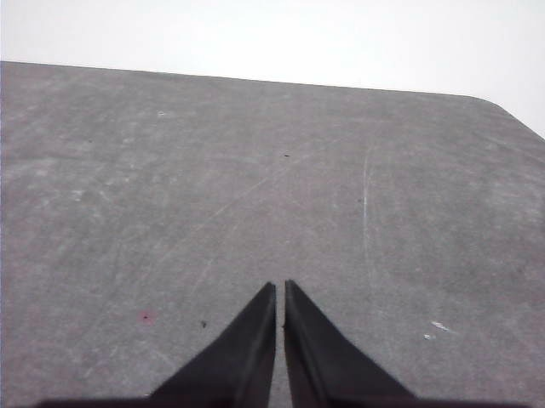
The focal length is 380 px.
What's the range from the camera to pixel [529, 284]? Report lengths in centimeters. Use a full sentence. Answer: In this image, the depth of pixel [529, 284] is roughly 30.5 cm.
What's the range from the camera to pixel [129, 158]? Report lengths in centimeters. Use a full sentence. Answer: Relative to the camera, pixel [129, 158] sits at a depth of 42.1 cm.
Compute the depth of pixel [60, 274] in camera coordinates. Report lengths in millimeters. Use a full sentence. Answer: From where the picture was taken, pixel [60, 274] is about 274 mm away.
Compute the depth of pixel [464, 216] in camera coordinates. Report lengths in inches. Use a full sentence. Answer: Pixel [464, 216] lies at roughly 14.9 in from the camera.
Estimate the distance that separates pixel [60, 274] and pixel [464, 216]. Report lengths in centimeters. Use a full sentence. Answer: In the real scene, pixel [60, 274] and pixel [464, 216] are separated by 35.3 cm, point to point.
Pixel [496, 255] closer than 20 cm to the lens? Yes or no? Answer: No
